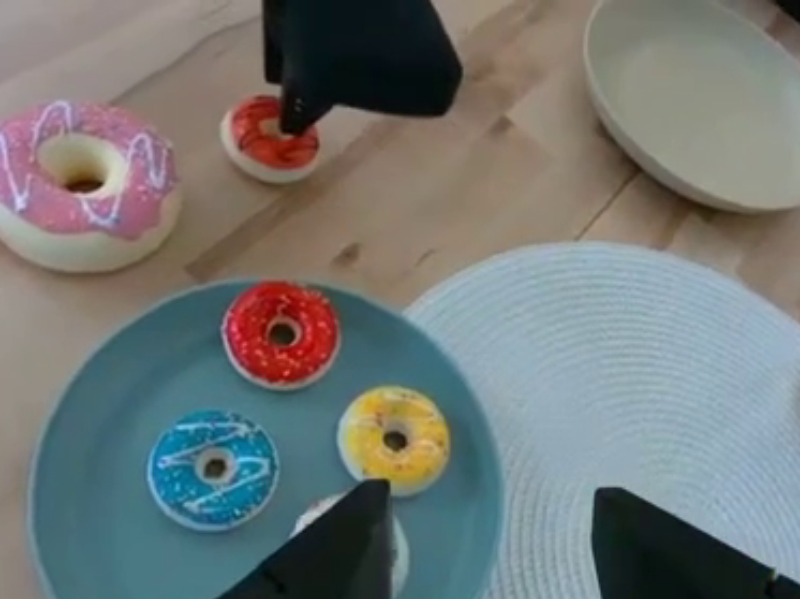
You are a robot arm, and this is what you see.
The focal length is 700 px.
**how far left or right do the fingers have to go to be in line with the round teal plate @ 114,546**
Left by 5.5 in

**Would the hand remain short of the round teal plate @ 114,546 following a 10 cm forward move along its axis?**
Yes

